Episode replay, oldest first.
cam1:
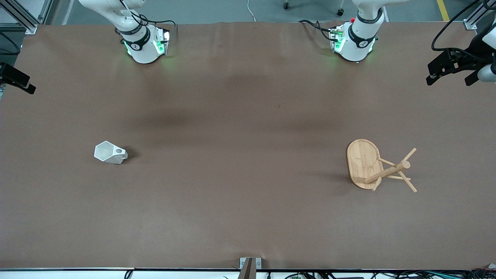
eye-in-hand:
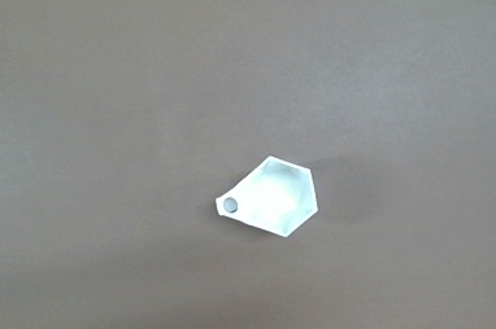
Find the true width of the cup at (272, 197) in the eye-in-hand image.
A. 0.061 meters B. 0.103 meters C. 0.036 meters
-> B. 0.103 meters
